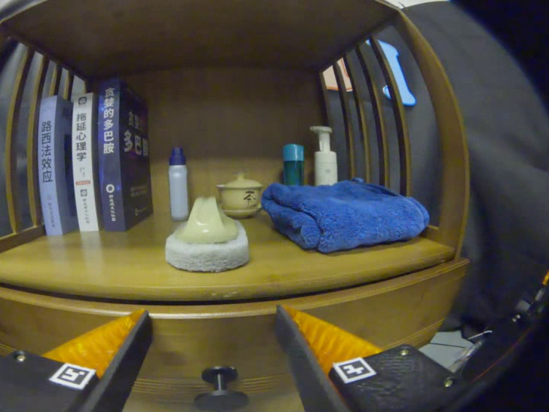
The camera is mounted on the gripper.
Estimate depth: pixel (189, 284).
The depth is 16.8 cm.
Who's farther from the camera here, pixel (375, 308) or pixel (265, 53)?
It would be pixel (265, 53).
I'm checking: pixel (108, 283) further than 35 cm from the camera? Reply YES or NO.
NO
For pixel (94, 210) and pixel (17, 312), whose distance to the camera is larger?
Pixel (94, 210) is the farther one.
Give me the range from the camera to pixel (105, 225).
31.4 cm, roughly.
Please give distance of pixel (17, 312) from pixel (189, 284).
About 16.1 cm apart.
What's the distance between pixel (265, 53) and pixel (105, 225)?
They're about 50.0 cm apart.
